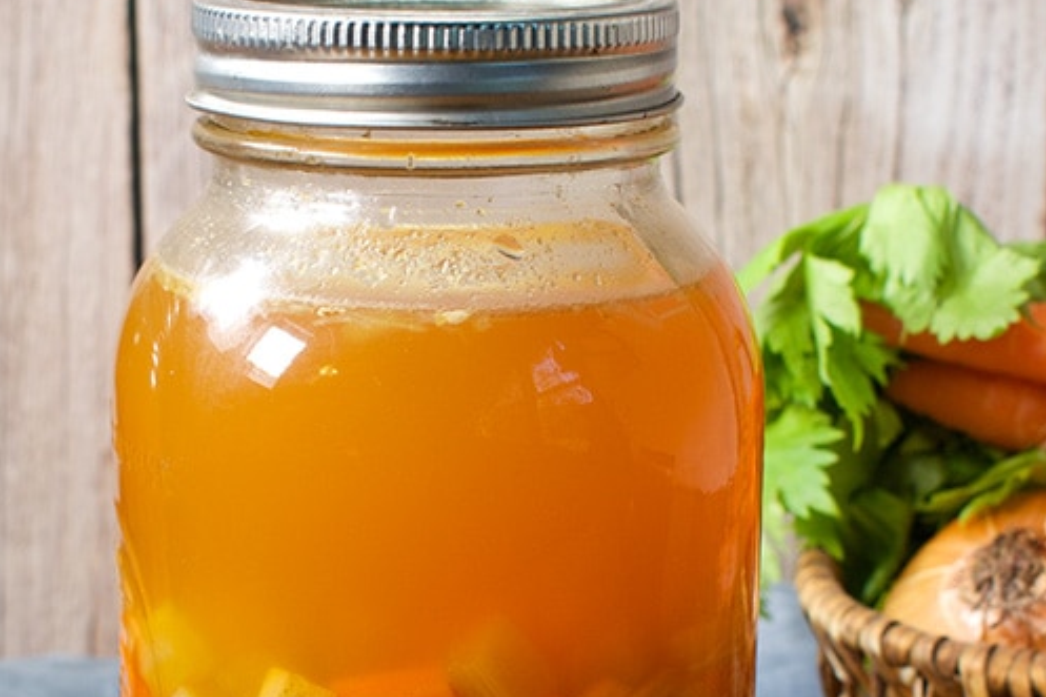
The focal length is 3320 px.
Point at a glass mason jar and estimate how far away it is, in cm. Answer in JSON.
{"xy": [436, 605], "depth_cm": 48.0}
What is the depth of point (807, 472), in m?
0.64
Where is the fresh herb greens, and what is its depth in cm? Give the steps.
Position in the image: (845, 373)
Edge pixels: (769, 575), (954, 201)
Span in the image = sqrt((954 - 769)^2 + (575 - 201)^2) = 417 px
True span ≈ 8.1 cm
Depth = focal length * true span / span in the image = 3320 * 8.1 / 417 = 64.5 cm
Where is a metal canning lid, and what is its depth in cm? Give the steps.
Position in the image: (434, 51)
Edge pixels: (198, 55), (674, 51)
Span in the image = sqrt((674 - 198)^2 + (55 - 51)^2) = 476 px
True span ≈ 6.7 cm
Depth = focal length * true span / span in the image = 3320 * 6.7 / 476 = 46.7 cm
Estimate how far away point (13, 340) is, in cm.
73.8
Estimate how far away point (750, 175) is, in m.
0.72
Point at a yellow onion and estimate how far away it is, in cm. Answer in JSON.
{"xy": [1011, 586], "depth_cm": 61.0}
